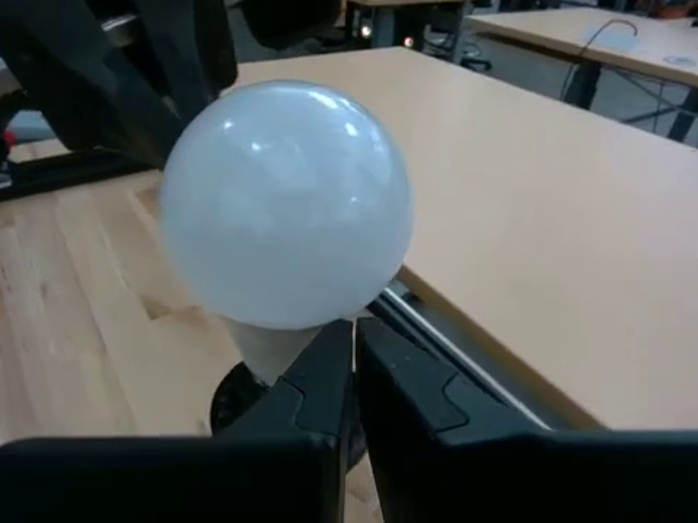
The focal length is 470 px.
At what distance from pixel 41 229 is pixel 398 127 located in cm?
61.1

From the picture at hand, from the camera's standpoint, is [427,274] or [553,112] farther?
[553,112]

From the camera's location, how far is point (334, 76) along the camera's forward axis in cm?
111.5

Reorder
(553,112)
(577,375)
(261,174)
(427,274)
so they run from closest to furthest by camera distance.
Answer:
(261,174) → (577,375) → (427,274) → (553,112)

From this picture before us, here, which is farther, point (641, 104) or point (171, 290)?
point (641, 104)

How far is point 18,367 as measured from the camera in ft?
1.288

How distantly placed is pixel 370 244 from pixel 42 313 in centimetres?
46.1

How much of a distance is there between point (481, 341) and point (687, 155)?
68.6 cm

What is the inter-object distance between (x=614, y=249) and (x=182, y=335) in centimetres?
52.5

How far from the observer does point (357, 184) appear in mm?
100

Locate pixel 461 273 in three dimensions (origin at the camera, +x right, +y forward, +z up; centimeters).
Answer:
(12.6, 54.8, -1.3)

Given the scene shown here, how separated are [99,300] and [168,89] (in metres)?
0.391

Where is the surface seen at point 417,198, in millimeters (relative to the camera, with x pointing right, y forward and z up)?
(95, 673, 88)

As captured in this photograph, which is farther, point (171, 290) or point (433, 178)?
point (433, 178)

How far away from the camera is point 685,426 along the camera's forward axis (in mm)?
411

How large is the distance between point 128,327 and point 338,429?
1.435 ft

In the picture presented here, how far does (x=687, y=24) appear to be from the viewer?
1704 millimetres

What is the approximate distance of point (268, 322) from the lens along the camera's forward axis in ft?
0.349

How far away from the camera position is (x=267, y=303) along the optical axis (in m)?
0.103

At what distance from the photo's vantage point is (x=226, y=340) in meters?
0.443

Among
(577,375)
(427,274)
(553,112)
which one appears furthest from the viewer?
(553,112)

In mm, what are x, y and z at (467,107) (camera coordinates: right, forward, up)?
(246, 1007, 324)

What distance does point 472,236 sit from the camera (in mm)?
609
